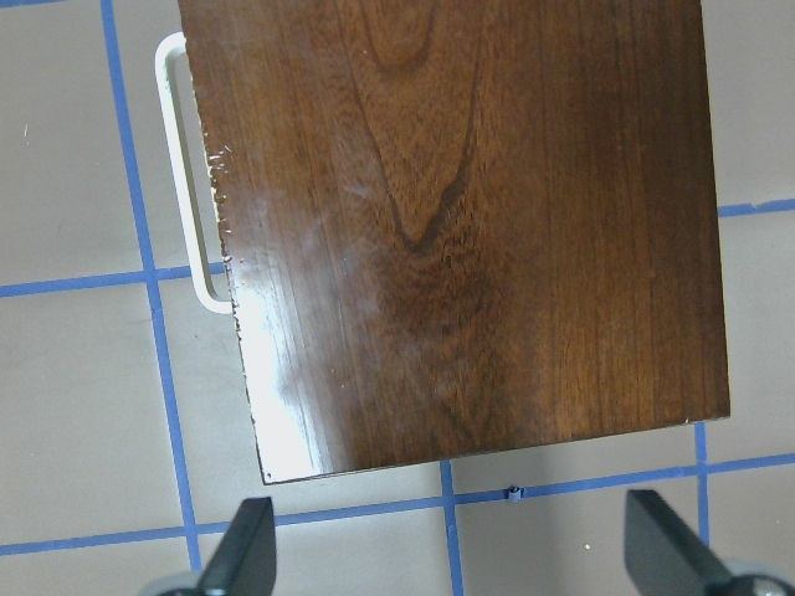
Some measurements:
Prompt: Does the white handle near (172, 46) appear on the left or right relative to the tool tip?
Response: left

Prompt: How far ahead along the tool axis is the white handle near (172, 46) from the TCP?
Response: 7.6 inches

